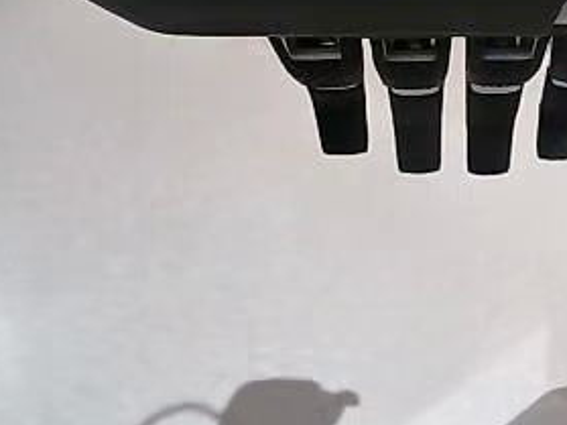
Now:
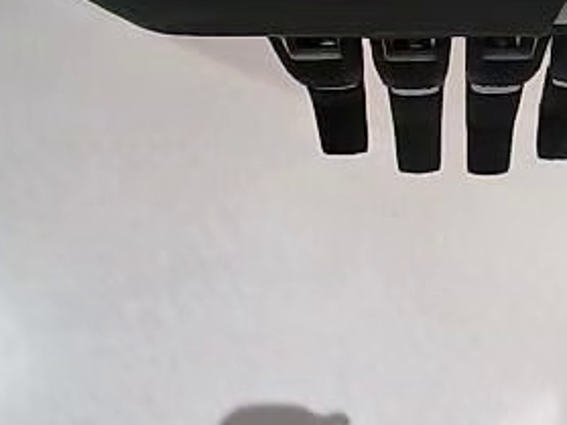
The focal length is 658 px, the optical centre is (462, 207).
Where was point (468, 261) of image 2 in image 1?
[453, 205]
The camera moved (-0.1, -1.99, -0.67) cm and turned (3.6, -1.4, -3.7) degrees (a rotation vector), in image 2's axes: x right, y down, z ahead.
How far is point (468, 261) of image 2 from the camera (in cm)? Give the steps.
Match in image 1: (453, 205)
Lens distortion: small
Without the rotation = (453, 205) rotated by (-3.6, 1.4, 3.7) degrees = (468, 246)
Parallax in y = 246 - 261 = -15 px
Pixels from centre = 246 - 207 = 39 px
Depth = (focal length · move down - pixels from centre · move ahead) / parallax = (658 · (-1.99) - 39 · (-0.67)) / (-15) = (-1309.42 - (-26.13)) / (-15) = -1283.29 / (-15) = 85.6 cm
